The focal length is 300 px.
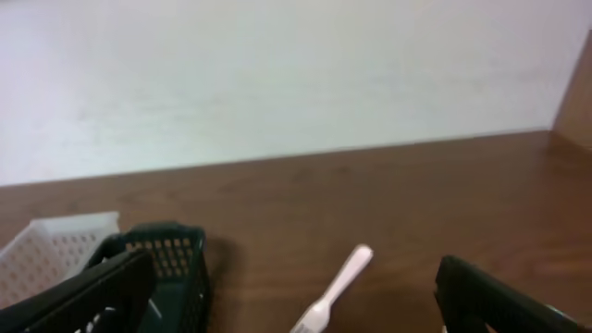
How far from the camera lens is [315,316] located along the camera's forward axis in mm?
329

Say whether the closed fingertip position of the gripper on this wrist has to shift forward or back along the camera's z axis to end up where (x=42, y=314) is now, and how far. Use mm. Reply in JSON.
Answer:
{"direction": "back", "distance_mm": 36}

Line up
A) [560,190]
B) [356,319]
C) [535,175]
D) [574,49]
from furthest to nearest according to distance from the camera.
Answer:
[574,49], [535,175], [560,190], [356,319]

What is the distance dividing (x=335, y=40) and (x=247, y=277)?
1.383 ft

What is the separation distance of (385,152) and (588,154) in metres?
0.352

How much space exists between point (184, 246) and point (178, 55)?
36.0 centimetres

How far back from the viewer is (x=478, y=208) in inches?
17.73

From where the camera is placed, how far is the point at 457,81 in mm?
580

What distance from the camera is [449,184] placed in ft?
1.661

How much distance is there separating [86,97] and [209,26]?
0.941 feet

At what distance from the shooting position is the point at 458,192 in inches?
19.18

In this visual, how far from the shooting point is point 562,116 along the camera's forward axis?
60.4cm

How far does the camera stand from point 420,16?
20.47 inches

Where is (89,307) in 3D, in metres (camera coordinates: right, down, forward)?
(-0.046, 0.032, 0.067)

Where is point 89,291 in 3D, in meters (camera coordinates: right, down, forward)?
(-0.047, 0.029, 0.069)

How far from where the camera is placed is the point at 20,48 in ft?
1.746

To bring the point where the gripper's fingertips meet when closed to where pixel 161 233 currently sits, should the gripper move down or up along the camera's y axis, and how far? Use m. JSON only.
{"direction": "down", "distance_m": 0.046}

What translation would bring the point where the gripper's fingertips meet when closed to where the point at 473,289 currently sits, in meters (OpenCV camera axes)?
(0.047, -0.003, -0.018)

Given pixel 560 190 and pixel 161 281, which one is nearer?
pixel 161 281

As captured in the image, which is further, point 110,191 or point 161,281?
point 110,191

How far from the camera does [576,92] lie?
1.874 feet

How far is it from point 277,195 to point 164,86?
304 mm

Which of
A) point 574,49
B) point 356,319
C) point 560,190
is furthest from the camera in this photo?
point 574,49

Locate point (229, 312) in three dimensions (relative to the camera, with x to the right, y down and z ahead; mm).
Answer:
(-74, 171, 348)

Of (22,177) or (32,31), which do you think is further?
(22,177)

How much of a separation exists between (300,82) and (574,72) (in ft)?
1.734

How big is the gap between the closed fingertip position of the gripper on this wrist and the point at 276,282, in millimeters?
304
